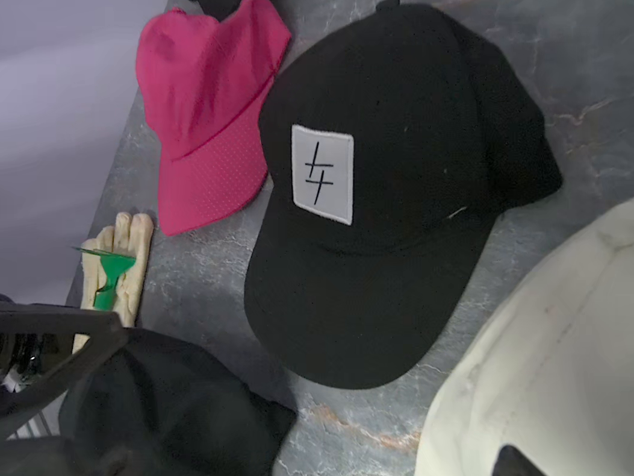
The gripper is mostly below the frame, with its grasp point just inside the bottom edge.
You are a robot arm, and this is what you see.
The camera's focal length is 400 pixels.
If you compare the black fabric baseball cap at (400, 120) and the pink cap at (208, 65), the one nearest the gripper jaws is the black fabric baseball cap.
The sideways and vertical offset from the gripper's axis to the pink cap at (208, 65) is 0.088 m to the left and 0.061 m up.
